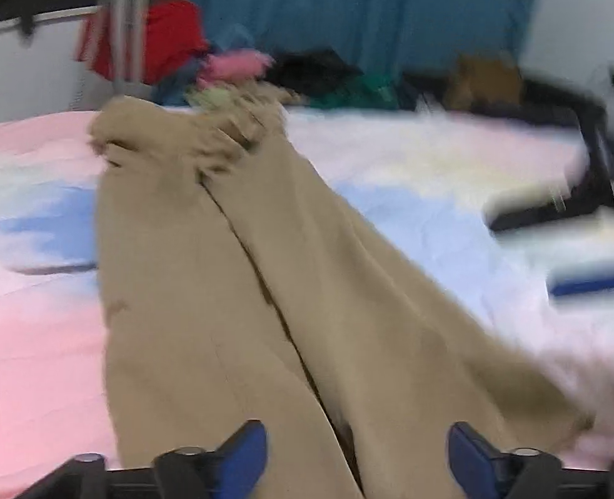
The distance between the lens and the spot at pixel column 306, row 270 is 309mm.
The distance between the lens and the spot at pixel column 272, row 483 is 181mm.
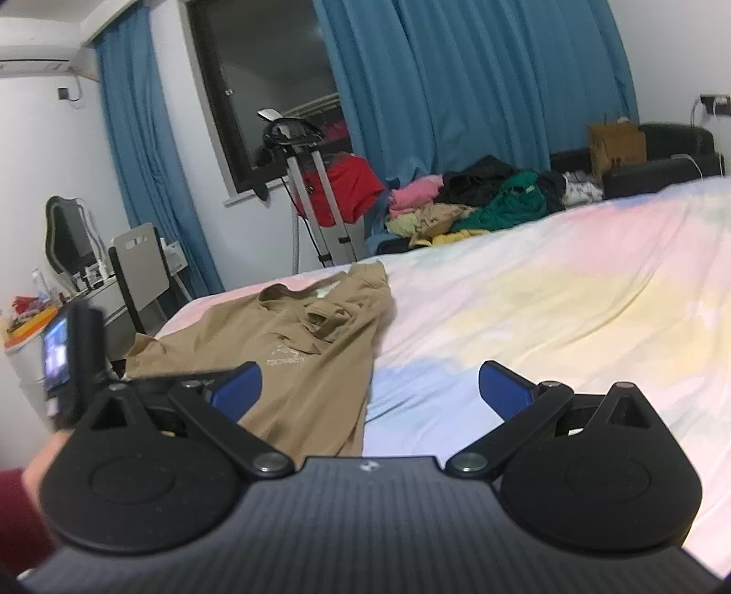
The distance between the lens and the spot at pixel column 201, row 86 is 1587mm.
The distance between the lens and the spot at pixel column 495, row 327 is 411mm.
